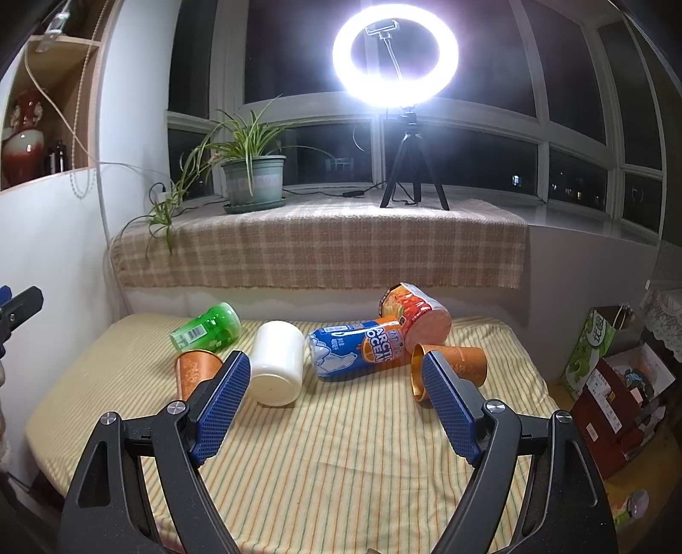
[INFO] nearest to cam (the white cup at (277, 362)|point (505, 271)): the white cup at (277, 362)
[INFO] point (269, 286) camera depth: 47.5 centimeters
[INFO] direct distance the white cup at (277, 362)–the red-orange cup at (416, 315): 18.2 centimeters
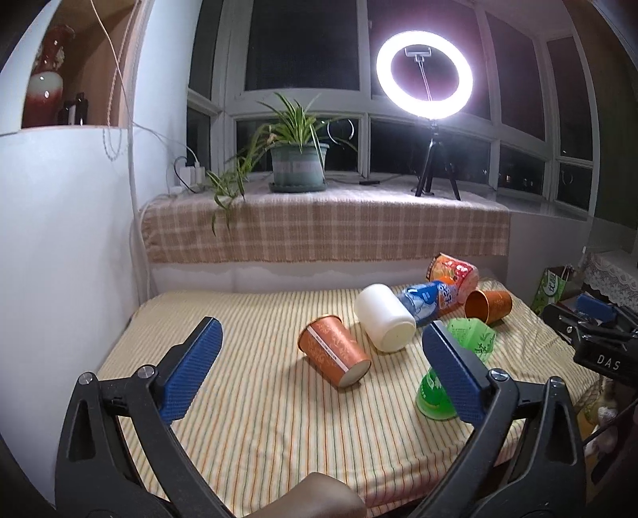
[INFO] nearest to cam (the copper cup at (489, 306)|the bed at (247, 418)): the bed
[INFO] the orange paper cup at (334, 357) camera depth: 27.1 centimeters
[INFO] direct distance the bed at (247, 418)–the copper cup at (489, 306): 39.6 centimeters
